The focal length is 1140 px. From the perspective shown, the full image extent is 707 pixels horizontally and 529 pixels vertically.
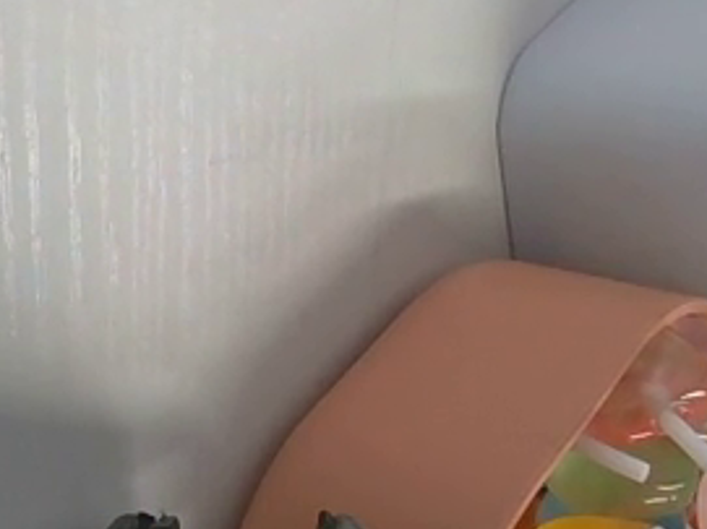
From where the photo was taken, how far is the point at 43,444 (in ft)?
0.454

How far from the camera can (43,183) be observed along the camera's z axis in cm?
13.0

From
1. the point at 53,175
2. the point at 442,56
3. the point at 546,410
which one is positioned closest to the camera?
the point at 53,175

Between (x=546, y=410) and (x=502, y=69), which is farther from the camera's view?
(x=502, y=69)

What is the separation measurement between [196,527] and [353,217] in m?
0.055

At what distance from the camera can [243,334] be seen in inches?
6.55

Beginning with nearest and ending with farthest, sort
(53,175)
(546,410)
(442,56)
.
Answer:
(53,175), (546,410), (442,56)

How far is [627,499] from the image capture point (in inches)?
6.63

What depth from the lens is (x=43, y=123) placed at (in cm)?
12.9

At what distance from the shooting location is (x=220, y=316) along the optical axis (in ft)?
0.531

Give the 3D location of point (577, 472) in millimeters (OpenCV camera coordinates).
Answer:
(33, 31, 169)

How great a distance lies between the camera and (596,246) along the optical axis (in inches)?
8.44

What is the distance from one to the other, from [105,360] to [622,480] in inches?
3.05

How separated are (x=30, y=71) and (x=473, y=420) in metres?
0.075

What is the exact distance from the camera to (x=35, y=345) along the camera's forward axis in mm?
134

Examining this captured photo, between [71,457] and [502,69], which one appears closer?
[71,457]

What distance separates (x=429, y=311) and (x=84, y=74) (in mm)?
74

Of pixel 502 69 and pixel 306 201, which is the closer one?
pixel 306 201

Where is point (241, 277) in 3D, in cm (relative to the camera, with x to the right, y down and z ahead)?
(-1.6, 0.2, 16.3)

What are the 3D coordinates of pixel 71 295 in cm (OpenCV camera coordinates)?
(-3.5, 0.4, 13.8)

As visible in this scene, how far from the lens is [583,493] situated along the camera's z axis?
0.552 ft

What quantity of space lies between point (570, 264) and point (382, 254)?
4.6 cm

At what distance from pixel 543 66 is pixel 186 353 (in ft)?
0.296
